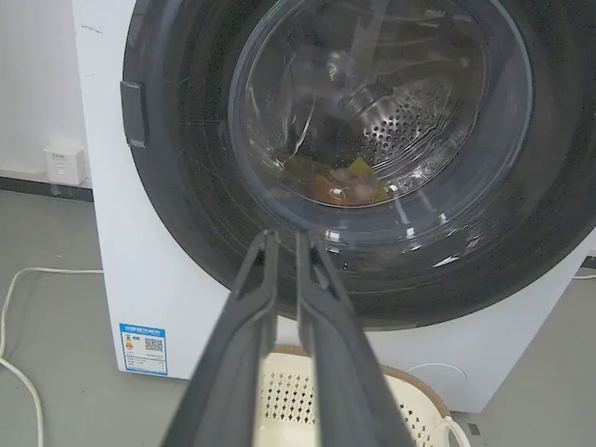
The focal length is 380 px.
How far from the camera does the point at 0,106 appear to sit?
965 mm

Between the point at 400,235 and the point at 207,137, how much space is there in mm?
262

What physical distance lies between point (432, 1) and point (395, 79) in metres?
0.082

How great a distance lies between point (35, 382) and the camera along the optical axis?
24.14 inches

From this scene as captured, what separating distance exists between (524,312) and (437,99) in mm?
321

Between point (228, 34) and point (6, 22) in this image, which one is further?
point (6, 22)

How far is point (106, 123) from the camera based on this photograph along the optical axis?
15.76 inches

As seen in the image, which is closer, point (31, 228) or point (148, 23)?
point (148, 23)

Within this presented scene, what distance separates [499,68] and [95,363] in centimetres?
74.5

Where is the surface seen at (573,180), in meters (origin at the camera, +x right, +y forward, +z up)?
(0.278, 0.382, 0.043)

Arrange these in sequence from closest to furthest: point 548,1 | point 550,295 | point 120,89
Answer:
point 548,1, point 120,89, point 550,295

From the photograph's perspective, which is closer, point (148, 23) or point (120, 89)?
point (148, 23)

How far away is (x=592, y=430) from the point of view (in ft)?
2.247

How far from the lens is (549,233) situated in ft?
1.339

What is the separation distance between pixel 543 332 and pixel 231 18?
939 millimetres

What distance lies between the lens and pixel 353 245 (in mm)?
482

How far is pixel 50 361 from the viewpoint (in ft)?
2.135

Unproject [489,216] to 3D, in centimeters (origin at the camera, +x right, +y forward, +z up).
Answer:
(21.1, 42.1, 0.7)

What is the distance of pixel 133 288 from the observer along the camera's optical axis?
1.714ft

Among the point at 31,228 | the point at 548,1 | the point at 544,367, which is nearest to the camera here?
the point at 548,1

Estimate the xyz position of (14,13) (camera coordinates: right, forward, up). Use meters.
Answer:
(-0.666, 0.845, 0.493)

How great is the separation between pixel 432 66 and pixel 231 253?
303 millimetres

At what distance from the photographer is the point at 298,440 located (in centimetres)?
59.3
